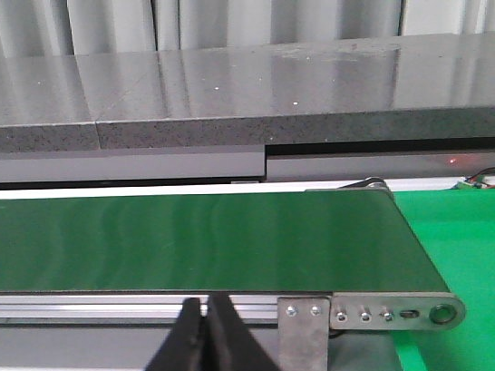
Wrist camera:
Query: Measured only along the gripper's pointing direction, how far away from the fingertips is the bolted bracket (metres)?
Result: 0.155 meters
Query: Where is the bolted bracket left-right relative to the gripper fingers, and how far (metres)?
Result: right 0.062 meters
